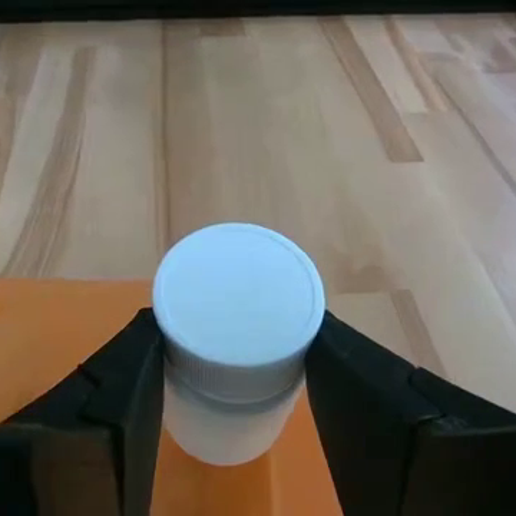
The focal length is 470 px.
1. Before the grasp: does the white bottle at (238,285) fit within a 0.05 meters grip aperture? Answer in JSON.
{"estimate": true}
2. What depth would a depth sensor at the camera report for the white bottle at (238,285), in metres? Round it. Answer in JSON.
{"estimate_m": 0.09}
